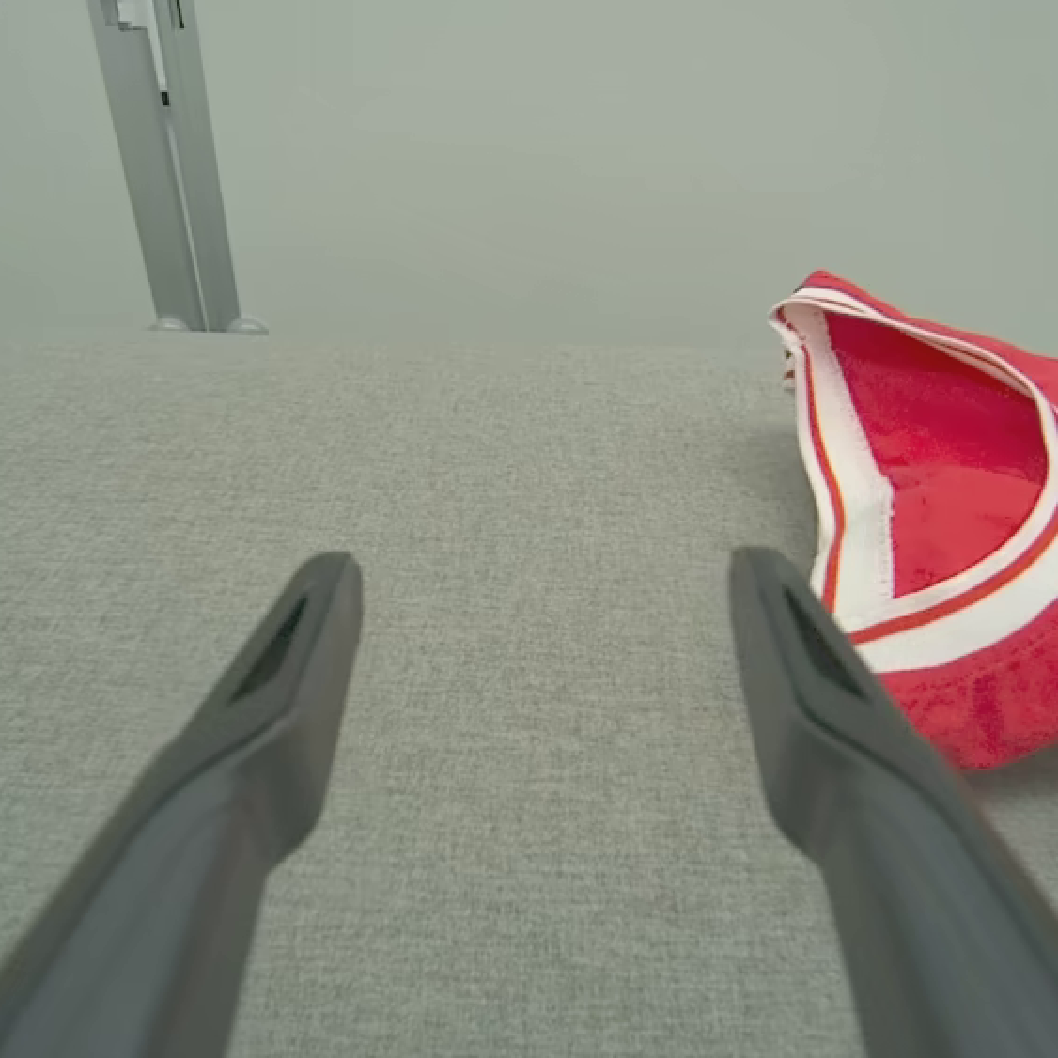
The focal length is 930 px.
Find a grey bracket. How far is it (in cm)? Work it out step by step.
Pixel: (155, 59)
Edge pixels: (107, 92), (201, 73)
Size in pixels = √((201 − 107)² + (92 − 73)²) = 96 px
Actual size ≈ 7.6 cm
Distance from the camera = focal length × actual size ÷ size in pixels = 930 × 7.6 ÷ 96 = 73.6 cm
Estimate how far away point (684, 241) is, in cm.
76.1
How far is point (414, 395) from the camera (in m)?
0.401
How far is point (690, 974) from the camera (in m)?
0.191
